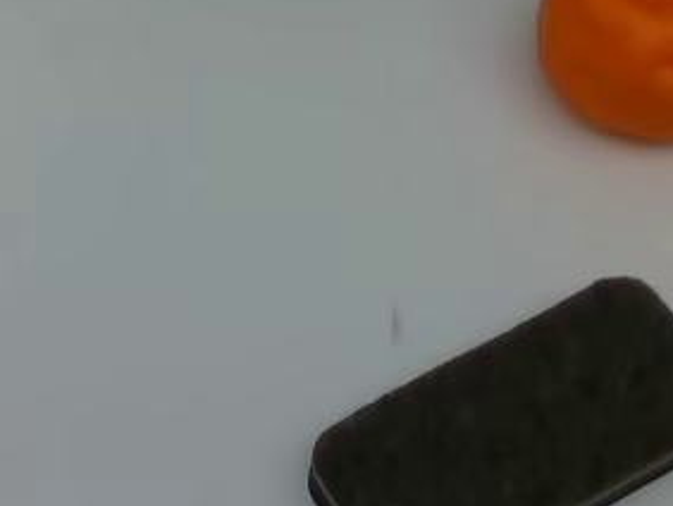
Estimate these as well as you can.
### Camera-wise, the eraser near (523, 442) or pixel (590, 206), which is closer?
the eraser near (523, 442)

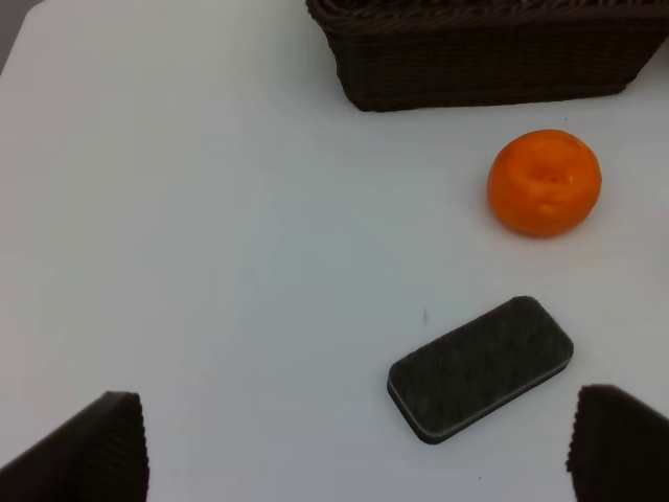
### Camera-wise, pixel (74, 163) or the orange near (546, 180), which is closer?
the orange near (546, 180)

